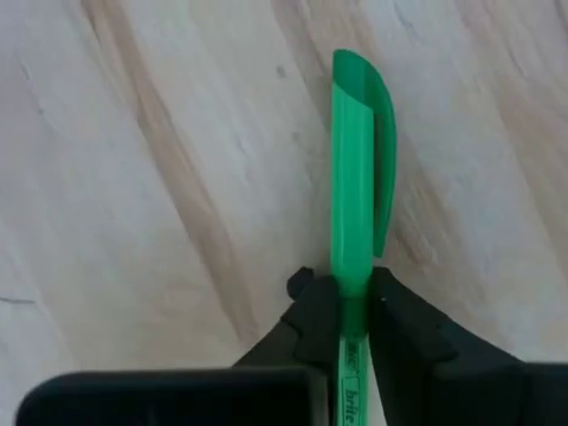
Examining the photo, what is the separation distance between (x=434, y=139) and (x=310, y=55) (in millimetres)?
33

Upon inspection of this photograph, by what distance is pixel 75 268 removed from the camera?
93mm

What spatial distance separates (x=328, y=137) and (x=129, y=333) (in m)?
0.067

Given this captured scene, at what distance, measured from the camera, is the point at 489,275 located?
8.6 centimetres

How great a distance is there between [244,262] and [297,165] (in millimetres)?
26

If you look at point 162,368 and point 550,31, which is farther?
point 162,368

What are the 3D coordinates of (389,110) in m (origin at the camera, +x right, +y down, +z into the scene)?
(0.022, -0.021, 0.079)

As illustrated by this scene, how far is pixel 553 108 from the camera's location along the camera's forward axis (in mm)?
80

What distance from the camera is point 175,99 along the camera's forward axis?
0.088m

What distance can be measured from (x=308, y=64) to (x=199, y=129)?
0.092 feet

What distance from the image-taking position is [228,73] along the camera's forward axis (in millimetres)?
86

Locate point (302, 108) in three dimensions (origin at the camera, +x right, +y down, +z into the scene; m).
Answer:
(0.004, -0.023, 0.083)

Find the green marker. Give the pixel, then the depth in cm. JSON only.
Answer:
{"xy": [356, 166], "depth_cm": 7.6}

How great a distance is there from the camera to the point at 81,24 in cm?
8.8

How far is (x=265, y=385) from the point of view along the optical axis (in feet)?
0.117

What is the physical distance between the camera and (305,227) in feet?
0.292
